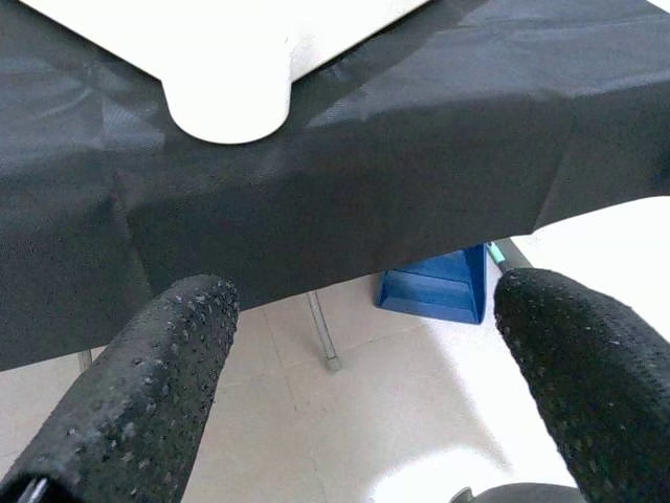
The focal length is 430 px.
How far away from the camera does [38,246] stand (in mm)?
205

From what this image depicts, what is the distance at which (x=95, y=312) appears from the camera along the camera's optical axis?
244 millimetres

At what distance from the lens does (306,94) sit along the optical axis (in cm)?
23.8

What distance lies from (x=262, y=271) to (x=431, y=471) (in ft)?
2.203

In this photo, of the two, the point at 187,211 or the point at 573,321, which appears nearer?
the point at 573,321

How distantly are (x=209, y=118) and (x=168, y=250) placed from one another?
0.080 metres

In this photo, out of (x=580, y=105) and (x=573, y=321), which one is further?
(x=580, y=105)

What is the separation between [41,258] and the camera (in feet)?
0.686

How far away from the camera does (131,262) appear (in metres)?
0.230

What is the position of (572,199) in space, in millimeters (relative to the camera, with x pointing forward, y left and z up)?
(349, -186, 42)

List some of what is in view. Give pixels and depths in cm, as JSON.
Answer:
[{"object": "black-covered bench", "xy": [344, 189], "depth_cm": 25.5}, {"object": "blue box", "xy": [441, 289], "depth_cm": 92.3}]

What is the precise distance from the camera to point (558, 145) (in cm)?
30.2

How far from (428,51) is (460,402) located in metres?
0.729

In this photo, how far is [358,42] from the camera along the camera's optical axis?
0.282 metres

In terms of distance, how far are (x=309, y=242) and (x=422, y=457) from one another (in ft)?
2.186

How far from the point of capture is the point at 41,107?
213 mm

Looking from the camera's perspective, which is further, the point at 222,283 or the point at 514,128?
the point at 514,128

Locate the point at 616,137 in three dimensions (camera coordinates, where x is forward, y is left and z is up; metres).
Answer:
(0.318, -0.202, 0.084)
